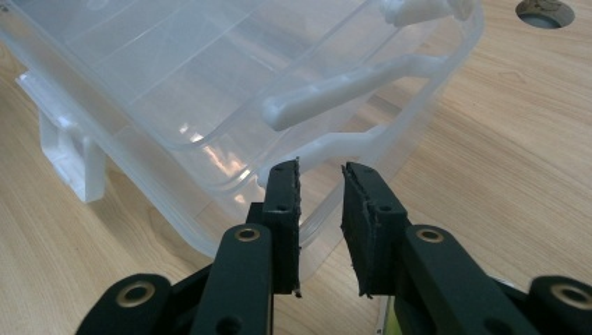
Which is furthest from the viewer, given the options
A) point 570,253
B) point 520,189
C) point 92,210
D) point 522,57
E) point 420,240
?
point 522,57

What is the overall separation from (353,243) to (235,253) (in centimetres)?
3.9

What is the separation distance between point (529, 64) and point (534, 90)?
0.100ft

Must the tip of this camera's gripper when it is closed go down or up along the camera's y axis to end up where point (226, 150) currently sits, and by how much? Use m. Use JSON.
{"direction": "up", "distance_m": 0.021}

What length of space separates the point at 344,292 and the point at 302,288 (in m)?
0.026

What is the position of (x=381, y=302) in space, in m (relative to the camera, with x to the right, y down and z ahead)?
(0.052, 0.082, 0.183)

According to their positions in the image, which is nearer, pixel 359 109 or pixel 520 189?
pixel 520 189

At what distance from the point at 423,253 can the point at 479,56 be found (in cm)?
28.3

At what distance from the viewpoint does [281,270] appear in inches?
3.05

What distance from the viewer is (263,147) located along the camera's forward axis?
0.251 meters

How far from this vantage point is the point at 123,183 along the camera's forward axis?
0.246 meters

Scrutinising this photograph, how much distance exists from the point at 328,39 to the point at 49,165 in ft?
0.924

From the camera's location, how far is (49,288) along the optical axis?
20.9cm

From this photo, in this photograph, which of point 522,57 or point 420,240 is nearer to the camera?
point 420,240

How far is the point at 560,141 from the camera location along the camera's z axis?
225 mm

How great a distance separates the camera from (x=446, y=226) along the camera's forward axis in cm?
20.2

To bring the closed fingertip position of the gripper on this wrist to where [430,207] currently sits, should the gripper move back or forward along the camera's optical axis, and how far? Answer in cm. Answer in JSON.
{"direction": "forward", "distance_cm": 9.8}

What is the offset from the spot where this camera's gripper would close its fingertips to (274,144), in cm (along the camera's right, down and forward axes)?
(-2.6, -2.5, 13.9)

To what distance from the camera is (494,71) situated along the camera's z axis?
0.870 ft

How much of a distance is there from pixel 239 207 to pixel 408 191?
0.125 meters

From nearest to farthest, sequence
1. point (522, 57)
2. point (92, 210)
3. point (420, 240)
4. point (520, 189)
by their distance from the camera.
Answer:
point (420, 240) < point (520, 189) < point (92, 210) < point (522, 57)

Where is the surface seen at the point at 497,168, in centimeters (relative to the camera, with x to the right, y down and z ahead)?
(14.7, 0.1, 21.9)

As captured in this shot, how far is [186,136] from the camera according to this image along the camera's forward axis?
0.866 feet

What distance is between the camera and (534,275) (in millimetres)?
182

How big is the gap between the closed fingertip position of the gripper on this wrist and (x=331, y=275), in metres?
0.104

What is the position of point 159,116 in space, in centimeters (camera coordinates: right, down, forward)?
(-12.2, -4.6, 27.3)
